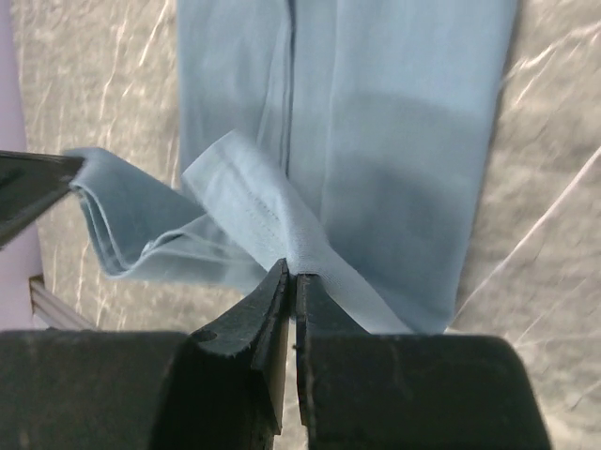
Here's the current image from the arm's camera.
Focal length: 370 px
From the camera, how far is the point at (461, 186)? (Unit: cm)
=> 21.7 cm
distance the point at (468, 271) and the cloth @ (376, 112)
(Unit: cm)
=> 11.5 cm
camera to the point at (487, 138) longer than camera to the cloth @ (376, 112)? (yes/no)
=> no
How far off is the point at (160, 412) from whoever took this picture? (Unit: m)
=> 0.030 m
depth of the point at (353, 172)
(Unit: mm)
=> 256 mm
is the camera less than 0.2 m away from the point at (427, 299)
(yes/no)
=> no
